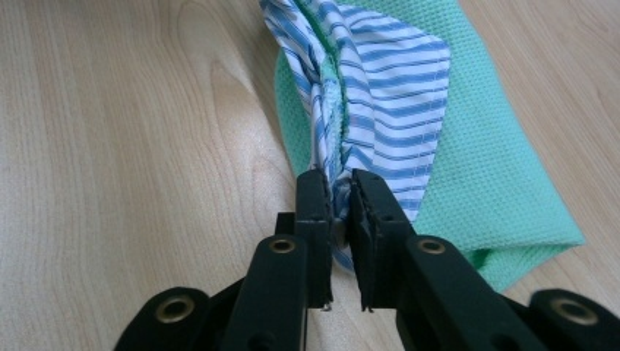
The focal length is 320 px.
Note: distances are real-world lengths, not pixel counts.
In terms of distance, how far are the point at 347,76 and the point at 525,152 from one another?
9.0cm

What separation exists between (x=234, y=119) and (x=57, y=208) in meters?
0.079

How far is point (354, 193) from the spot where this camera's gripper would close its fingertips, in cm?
2.0

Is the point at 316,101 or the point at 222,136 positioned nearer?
the point at 316,101

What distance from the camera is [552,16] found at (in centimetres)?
22.8

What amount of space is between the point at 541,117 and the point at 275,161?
0.163 m

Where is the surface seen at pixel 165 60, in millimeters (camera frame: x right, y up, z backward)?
(-70, 57, -155)

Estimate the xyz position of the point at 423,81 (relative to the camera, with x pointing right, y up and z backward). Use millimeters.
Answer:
(54, 45, -150)

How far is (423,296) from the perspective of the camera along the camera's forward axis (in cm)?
6.0

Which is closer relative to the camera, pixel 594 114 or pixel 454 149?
pixel 454 149

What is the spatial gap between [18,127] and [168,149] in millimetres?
59

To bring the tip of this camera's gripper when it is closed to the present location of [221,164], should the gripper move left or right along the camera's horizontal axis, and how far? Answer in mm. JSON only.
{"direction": "left", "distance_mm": 47}

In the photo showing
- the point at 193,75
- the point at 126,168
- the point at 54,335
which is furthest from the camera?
the point at 193,75

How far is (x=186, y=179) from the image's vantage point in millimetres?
135

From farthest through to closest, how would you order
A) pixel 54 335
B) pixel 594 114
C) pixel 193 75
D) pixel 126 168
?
pixel 594 114 > pixel 193 75 > pixel 126 168 > pixel 54 335

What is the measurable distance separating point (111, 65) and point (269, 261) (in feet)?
0.450

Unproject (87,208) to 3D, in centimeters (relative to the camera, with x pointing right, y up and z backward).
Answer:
(-8.7, -1.3, -12.3)

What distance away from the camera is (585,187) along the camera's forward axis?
0.574 feet

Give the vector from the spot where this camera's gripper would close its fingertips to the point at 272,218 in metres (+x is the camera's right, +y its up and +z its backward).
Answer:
(-0.024, -0.010, -0.023)

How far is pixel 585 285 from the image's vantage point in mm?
152

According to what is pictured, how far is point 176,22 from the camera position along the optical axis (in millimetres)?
164

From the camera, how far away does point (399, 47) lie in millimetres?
158

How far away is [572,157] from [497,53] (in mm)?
78

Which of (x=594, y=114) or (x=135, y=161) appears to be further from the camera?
(x=594, y=114)

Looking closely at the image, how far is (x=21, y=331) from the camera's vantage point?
0.346ft

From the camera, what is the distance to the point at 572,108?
0.196 m

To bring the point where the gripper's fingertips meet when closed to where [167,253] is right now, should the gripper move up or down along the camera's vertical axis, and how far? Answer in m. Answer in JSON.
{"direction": "down", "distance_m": 0.022}
